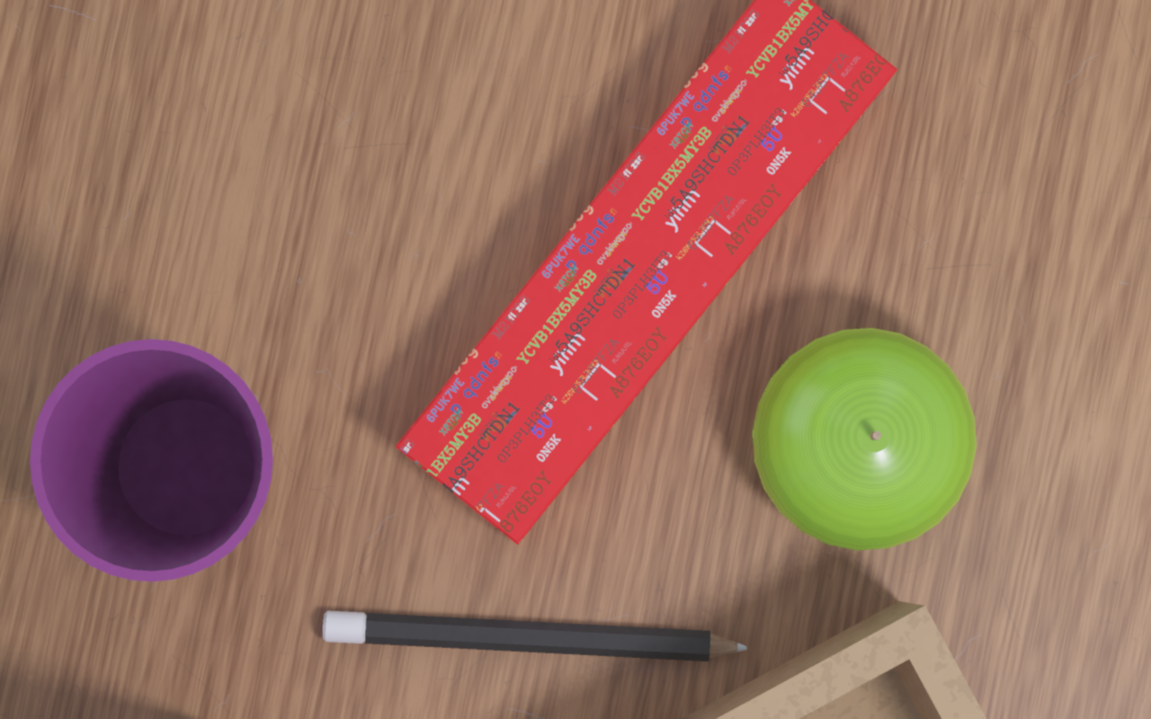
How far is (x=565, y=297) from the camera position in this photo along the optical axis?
1.056 meters

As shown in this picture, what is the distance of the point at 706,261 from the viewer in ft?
3.468

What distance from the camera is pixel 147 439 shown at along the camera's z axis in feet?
3.553

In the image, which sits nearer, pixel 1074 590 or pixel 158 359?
pixel 158 359

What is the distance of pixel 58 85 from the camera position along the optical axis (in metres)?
1.093

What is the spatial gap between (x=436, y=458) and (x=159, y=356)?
0.099 m

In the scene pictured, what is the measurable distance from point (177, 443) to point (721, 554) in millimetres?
174

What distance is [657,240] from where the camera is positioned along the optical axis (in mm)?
1057

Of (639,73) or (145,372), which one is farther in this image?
(639,73)

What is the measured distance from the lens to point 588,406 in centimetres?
105.4

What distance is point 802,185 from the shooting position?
3.473ft

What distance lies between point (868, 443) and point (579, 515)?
108 mm

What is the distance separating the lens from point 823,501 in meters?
1.033

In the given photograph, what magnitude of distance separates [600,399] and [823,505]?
0.251 feet

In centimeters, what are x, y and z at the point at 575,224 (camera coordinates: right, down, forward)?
(0.0, -4.1, 105.8)

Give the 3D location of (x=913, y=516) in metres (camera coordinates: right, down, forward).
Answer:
(0.101, 0.047, 1.036)

